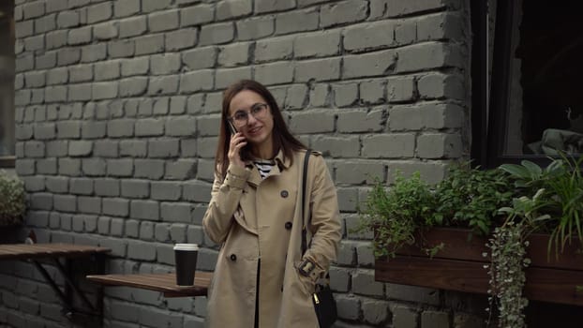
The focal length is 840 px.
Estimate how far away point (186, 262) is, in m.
3.850
